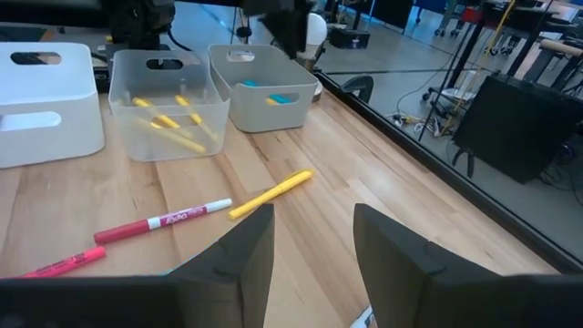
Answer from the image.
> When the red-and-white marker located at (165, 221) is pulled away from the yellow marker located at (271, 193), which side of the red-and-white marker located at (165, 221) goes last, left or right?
Right.
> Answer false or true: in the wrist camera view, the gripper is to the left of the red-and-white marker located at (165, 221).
False.
